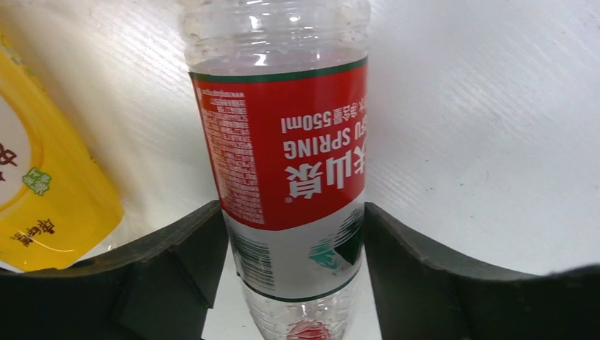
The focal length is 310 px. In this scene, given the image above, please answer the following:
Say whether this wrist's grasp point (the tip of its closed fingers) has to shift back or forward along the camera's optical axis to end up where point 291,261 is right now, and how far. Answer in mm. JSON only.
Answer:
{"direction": "back", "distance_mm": 30}

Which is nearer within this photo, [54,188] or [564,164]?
[54,188]

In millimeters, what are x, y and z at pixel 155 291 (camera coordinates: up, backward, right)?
(-30, -77, -38)

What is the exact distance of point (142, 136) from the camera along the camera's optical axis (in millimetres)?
158

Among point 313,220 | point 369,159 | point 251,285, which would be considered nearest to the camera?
point 313,220

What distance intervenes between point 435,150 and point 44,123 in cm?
18.2

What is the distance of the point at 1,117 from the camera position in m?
0.109

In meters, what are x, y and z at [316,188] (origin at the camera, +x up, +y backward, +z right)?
(-0.005, -0.108, 0.004)

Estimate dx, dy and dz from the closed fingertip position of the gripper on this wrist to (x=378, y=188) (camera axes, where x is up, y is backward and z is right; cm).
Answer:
(0.8, -2.7, 4.7)

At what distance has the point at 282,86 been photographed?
0.297 feet

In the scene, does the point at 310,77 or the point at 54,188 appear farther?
the point at 54,188

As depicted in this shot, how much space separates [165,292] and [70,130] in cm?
10.5

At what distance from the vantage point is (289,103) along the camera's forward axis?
0.093 metres

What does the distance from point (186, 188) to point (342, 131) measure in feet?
0.352

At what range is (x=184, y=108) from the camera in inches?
5.97

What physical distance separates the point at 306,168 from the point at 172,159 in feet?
0.309

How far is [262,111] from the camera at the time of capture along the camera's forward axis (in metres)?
0.094

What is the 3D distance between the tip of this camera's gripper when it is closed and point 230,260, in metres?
0.077

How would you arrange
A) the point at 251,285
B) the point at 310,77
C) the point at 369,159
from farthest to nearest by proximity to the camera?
1. the point at 369,159
2. the point at 251,285
3. the point at 310,77

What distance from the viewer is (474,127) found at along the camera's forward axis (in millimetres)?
161

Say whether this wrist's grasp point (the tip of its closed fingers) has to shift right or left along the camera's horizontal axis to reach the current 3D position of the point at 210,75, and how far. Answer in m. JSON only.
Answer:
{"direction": "left", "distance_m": 0.024}

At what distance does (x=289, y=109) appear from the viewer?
3.68 inches

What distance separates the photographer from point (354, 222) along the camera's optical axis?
127mm

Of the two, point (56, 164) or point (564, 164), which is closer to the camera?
point (56, 164)

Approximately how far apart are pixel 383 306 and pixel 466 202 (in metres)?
0.107

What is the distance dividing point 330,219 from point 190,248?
0.050m

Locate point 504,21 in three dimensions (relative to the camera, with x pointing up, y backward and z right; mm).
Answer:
(69, -137, 91)
